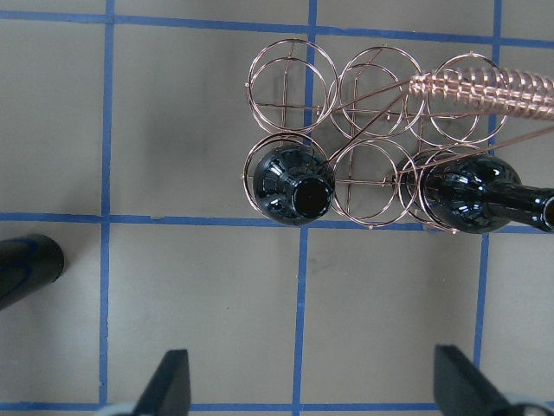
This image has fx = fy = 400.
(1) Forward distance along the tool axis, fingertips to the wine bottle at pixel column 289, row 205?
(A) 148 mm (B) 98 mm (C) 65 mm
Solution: B
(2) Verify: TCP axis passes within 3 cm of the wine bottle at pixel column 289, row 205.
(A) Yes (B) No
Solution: B
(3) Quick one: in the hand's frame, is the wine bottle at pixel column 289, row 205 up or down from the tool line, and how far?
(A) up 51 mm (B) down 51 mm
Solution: A
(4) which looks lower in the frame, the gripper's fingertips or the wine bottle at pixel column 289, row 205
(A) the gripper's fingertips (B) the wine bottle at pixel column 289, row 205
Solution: A
